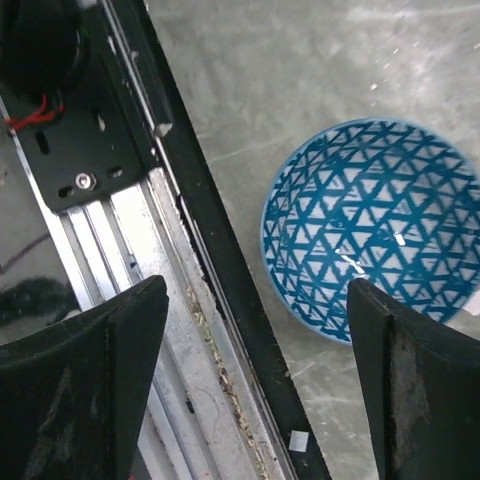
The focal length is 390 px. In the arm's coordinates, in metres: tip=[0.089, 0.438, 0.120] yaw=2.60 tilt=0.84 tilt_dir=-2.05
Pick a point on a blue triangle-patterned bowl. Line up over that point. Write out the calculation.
Blue triangle-patterned bowl: at (376, 228)
Spot straight below the gripper: (273, 264)
Gap right in the image ≈ 0.060 m
Gap up in the image ≈ 0.019 m
Image right, in the arm's axes = (cos(yaw), sin(yaw)) = (cos(2.60), sin(2.60)) = (-0.857, 0.516)
Image up, in the arm's axes = (-sin(yaw), cos(yaw)) = (-0.516, -0.857)
Move = gap right · image right + gap up · image up = 0.060 · (-0.857, 0.516) + 0.019 · (-0.516, -0.857) = (-0.061, 0.015) m
New position = tip + move = (0.089, 0.438) + (-0.061, 0.015) = (0.028, 0.453) m
Length of the move = √((-0.061)² + 0.015²) = 0.063 m
Lined up already (within 0.02 m)? 0.063 ≥ 0.02, so no
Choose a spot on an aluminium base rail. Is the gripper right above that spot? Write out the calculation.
Aluminium base rail: at (134, 270)
Spot straight below the gripper: (273, 264)
Gap right in the image ≈ -0.099 m
Gap up in the image ≈ -0.012 m
Image right, in the arm's axes = (cos(yaw), sin(yaw)) = (cos(2.60), sin(2.60)) = (-0.857, 0.516)
Image up, in the arm's axes = (-sin(yaw), cos(yaw)) = (-0.516, -0.857)
Move = gap right · image right + gap up · image up = -0.099 · (-0.857, 0.516) + (-0.012) · (-0.516, -0.857) = (0.091, -0.041) m
New position = tip + move = (0.089, 0.438) + (0.091, -0.041) = (0.180, 0.397) m
Length of the move = √(0.091² + (-0.041)²) = 0.100 m
Lined up (within 0.02 m)? 0.100 ≥ 0.02, so no
